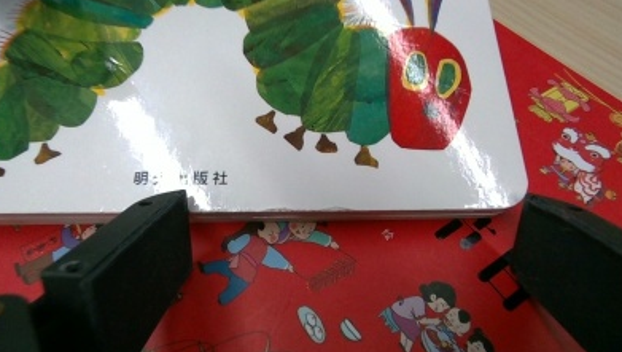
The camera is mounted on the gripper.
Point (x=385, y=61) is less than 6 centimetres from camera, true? No
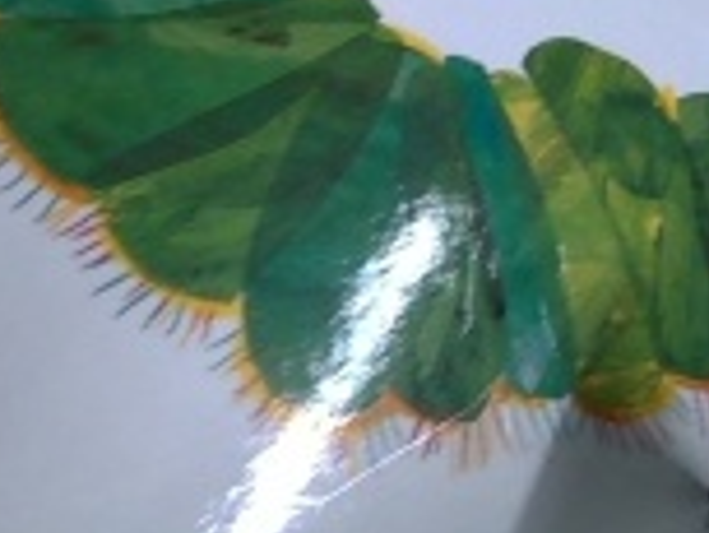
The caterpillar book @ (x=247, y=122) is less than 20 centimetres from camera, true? Yes
